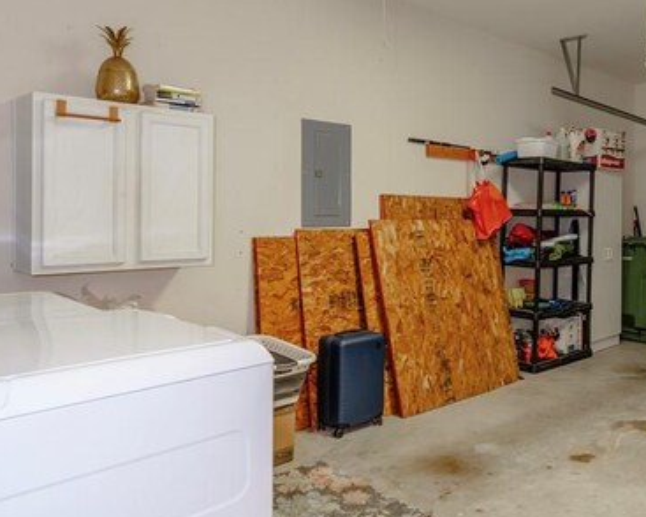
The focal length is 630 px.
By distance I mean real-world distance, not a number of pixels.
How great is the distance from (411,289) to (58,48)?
2.66 m

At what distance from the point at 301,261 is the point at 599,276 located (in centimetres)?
340

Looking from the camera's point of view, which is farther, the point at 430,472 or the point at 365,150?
the point at 365,150

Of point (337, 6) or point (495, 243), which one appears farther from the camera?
point (495, 243)

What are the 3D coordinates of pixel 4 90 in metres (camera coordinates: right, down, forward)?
(-1.44, -0.77, 2.98)

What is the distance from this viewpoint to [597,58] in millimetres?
6032

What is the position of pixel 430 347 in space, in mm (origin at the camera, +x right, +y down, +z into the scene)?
(777, 633, 4487)

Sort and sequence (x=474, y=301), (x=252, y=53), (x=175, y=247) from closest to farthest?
(x=175, y=247) → (x=252, y=53) → (x=474, y=301)

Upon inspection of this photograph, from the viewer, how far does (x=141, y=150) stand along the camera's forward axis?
3004 mm

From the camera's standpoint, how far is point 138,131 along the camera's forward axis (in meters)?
2.99

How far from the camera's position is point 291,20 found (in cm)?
398

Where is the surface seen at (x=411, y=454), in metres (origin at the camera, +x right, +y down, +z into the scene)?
(0.50, 1.10, 3.58)

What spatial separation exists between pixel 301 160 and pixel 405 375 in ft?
5.29

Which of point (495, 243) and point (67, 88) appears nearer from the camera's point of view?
point (67, 88)

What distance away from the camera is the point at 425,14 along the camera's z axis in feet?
15.7

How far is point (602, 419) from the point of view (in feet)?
13.4

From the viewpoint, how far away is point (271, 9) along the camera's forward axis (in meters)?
3.88

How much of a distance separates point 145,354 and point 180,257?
1.92 metres

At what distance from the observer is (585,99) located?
5818mm

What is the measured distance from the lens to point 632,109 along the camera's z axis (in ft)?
23.4

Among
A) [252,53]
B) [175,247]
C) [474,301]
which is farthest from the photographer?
[474,301]

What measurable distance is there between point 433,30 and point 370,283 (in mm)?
2134

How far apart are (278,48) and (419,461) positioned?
2.61m
